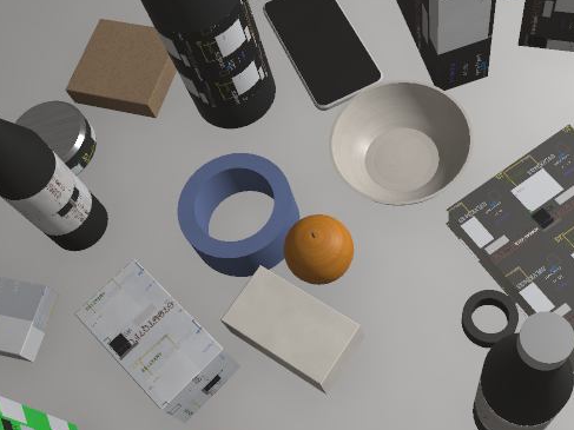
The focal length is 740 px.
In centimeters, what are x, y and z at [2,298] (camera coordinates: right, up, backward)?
(-26.9, -8.0, -71.4)

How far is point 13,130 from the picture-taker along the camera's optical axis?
619mm

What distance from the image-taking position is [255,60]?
71.9 cm

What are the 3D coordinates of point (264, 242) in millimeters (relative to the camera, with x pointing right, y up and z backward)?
(-20, -24, -667)

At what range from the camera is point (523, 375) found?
17.27 inches

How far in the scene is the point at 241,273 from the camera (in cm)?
70.2

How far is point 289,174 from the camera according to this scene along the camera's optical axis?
0.748 meters

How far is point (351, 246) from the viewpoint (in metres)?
0.662

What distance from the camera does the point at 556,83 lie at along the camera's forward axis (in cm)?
73.8

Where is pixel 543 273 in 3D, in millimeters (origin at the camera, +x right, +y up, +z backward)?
(221, -51, -625)

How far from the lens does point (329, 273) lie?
652 millimetres

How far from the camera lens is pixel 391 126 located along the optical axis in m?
0.743
